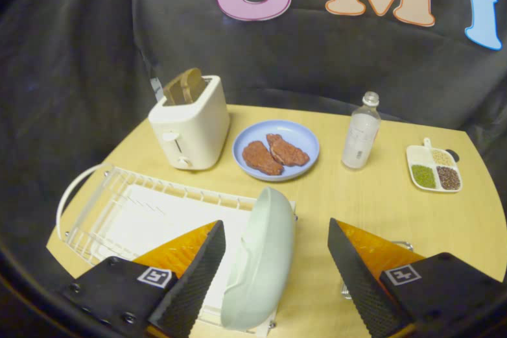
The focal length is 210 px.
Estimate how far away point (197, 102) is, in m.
0.40
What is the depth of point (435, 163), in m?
0.42
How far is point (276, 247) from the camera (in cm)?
13.1
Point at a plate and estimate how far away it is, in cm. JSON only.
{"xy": [295, 134], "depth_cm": 52.9}
